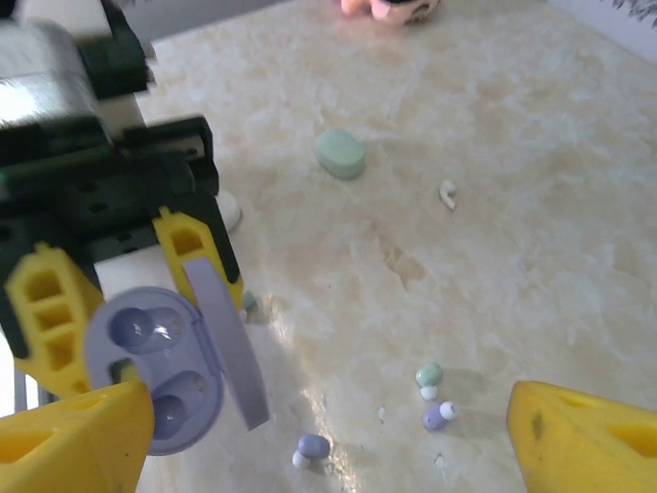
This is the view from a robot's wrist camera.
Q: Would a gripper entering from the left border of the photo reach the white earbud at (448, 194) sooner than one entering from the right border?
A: No.
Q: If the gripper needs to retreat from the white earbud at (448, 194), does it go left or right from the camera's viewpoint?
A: Left.
